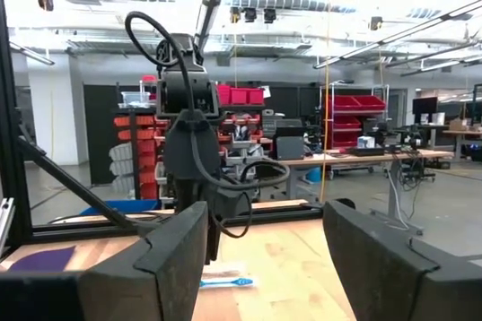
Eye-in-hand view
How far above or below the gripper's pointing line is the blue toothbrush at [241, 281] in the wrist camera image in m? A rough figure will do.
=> 0.29 meters down
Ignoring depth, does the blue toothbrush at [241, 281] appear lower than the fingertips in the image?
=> Yes
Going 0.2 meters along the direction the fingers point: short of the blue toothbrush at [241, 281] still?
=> Yes
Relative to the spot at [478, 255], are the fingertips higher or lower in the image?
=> Higher
